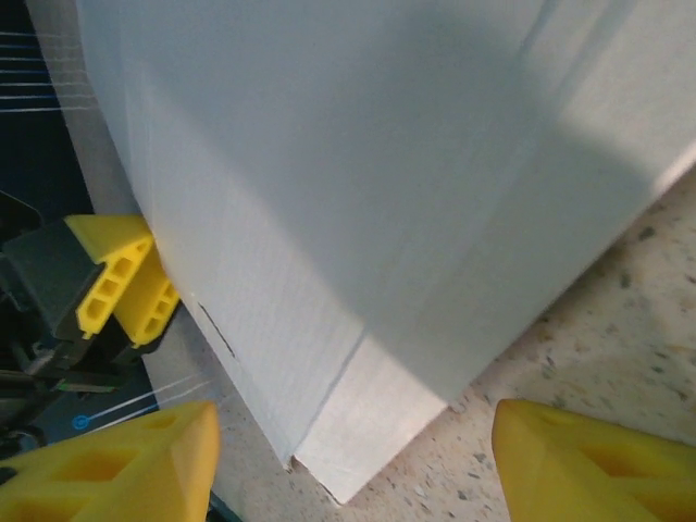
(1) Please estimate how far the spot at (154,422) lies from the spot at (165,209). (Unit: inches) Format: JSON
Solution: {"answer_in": 5.6}
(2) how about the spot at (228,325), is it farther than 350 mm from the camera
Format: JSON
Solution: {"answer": false}
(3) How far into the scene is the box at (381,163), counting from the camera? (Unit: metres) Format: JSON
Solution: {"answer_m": 0.089}
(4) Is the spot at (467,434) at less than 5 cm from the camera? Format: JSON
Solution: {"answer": false}
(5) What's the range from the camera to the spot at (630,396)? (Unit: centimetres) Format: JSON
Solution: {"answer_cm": 7.3}
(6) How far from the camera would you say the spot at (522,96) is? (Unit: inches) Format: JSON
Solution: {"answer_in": 2.6}
